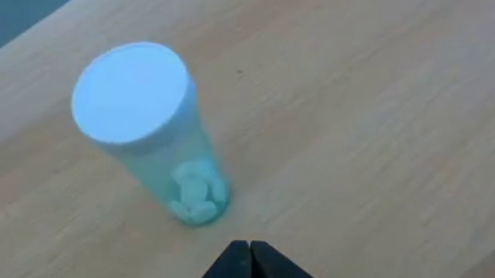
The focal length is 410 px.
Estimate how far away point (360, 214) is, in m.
0.118
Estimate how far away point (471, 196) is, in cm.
11.4
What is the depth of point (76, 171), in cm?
14.3
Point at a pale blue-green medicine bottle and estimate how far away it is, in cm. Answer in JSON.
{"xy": [135, 106], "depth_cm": 8.2}
